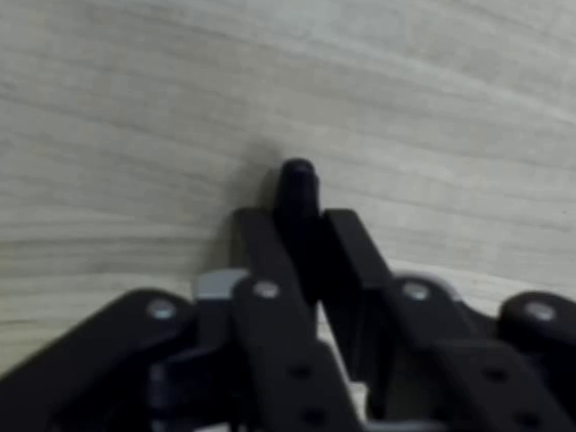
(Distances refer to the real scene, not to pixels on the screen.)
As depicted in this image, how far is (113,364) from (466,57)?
4.69 inches

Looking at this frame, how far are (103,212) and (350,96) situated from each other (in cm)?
6.2

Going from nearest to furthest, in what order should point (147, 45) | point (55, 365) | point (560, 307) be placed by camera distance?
point (55, 365) → point (560, 307) → point (147, 45)

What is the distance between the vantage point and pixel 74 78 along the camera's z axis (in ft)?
0.482

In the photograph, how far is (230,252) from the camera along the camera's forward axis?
171mm

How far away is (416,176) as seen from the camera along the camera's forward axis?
18.8 centimetres

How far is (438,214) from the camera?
0.193 m

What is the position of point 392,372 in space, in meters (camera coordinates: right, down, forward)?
(0.017, 0.026, 0.129)

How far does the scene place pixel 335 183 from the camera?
0.587 feet

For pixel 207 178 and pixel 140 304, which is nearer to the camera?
pixel 140 304

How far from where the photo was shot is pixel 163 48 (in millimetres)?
153

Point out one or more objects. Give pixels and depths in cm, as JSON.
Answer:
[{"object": "pen", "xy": [298, 182], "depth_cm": 16.4}]

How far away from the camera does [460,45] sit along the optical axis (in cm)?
18.3

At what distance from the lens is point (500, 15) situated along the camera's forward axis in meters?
0.185

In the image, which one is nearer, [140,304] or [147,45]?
[140,304]

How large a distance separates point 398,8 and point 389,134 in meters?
0.029

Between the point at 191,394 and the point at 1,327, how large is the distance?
5.6 cm

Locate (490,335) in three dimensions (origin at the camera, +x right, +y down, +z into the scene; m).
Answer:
(0.032, 0.019, 0.130)
